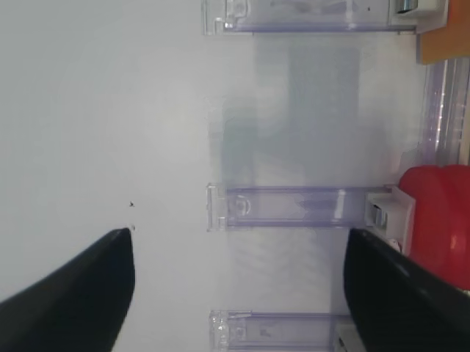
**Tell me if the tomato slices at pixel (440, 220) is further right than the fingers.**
yes

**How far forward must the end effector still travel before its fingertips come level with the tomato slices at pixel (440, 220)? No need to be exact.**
83 millimeters

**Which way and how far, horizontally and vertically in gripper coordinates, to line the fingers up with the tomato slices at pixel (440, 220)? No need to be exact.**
right 122 millimeters and down 42 millimeters

